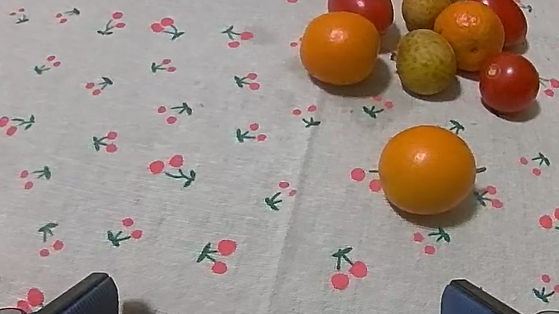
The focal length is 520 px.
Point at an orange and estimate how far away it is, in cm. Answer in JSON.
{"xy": [424, 169], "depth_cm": 17.7}
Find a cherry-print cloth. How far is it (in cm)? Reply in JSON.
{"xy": [109, 100], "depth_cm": 22.4}
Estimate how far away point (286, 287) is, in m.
0.18
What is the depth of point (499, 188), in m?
0.20
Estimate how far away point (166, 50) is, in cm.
24.4
